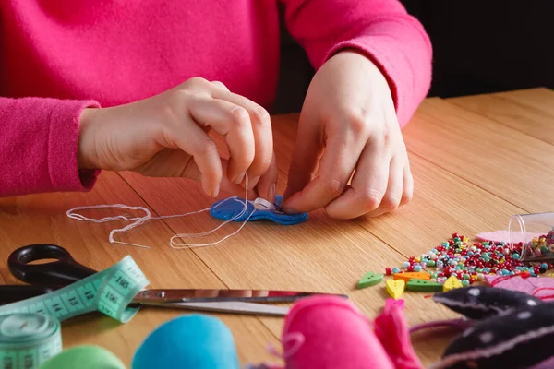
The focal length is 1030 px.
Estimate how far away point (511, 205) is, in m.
0.828
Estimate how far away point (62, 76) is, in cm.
99.0
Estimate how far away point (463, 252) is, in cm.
74.1
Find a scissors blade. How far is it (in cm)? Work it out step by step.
Pixel: (222, 296)
Endpoints: (135, 296), (347, 296)
Size in pixels = 347 − 135 = 212 px
Actual size ≈ 13.7 cm
Depth = focal length × actual size / size in pixels = 1030 × 13.7 / 212 = 66.6 cm
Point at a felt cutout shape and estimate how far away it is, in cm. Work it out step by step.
Pixel: (484, 301)
Endpoints: (433, 299), (553, 309)
Size in pixels = √((553 − 433)² + (309 − 299)²) = 120 px
Actual size ≈ 7.4 cm
Depth = focal length × actual size / size in pixels = 1030 × 7.4 / 120 = 63.5 cm
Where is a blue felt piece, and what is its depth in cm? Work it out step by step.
Pixel: (259, 215)
Endpoints: (210, 208), (307, 218)
Size in pixels = √((307 − 210)² + (218 − 208)²) = 98 px
Actual size ≈ 7.5 cm
Depth = focal length × actual size / size in pixels = 1030 × 7.5 / 98 = 78.8 cm
